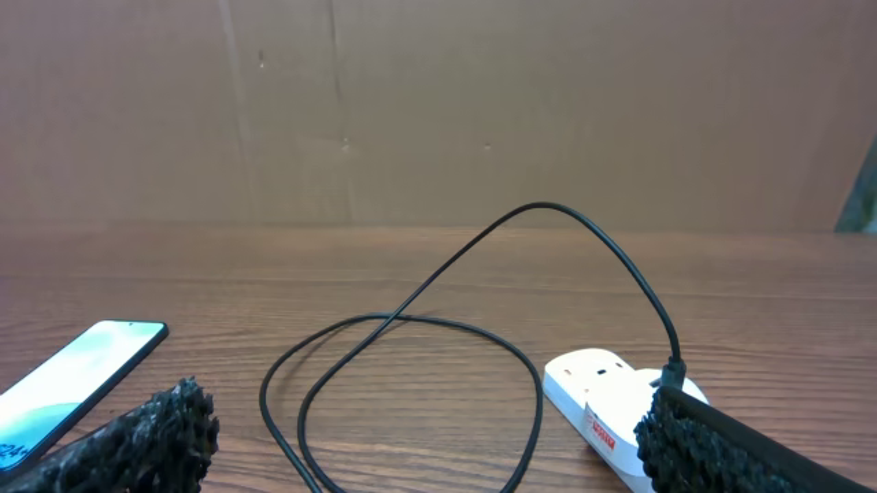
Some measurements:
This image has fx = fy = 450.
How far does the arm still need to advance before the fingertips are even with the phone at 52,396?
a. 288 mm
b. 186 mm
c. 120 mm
b. 186 mm
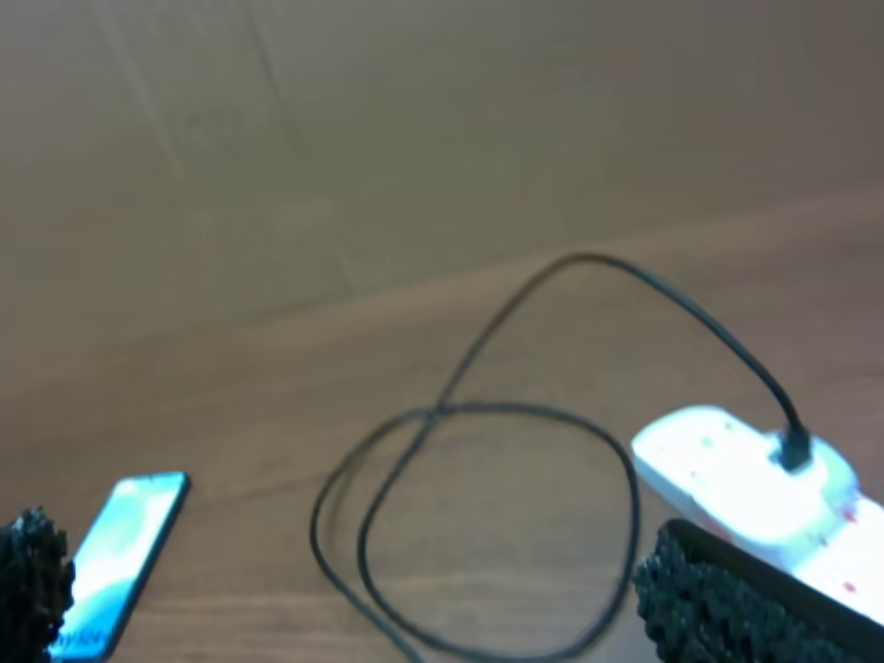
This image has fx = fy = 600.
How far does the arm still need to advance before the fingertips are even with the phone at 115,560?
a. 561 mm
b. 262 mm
b. 262 mm
